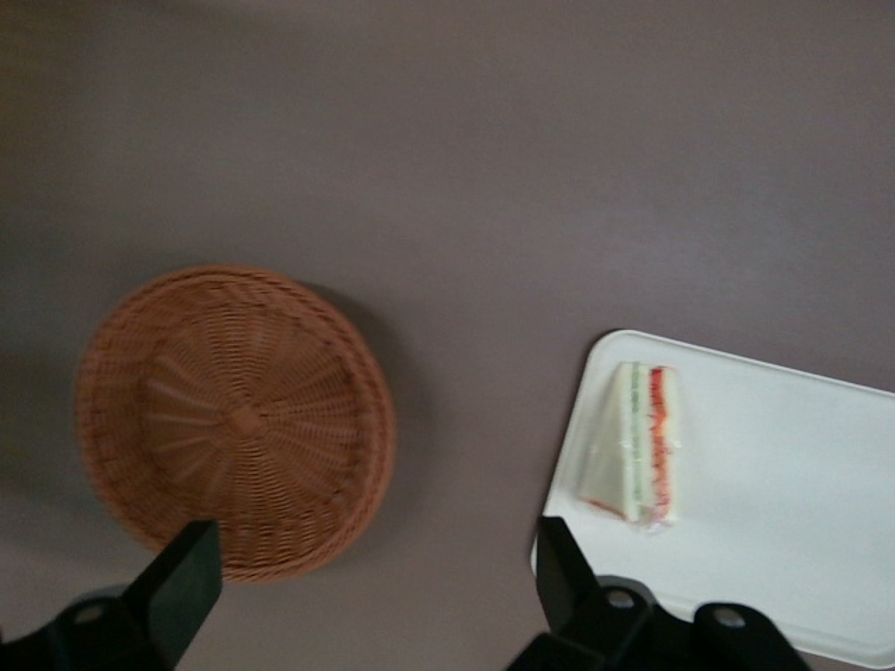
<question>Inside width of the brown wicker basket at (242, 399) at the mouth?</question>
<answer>Roughly 268 mm</answer>
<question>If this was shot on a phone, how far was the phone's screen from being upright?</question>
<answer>Roughly 81 deg</answer>
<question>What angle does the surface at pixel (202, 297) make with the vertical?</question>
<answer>Roughly 33 deg</answer>
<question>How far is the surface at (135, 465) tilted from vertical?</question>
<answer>Roughly 39 deg</answer>
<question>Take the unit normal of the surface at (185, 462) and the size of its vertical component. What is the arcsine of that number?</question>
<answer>Roughly 88 deg</answer>
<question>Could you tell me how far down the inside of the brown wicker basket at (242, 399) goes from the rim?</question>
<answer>Roughly 46 mm</answer>
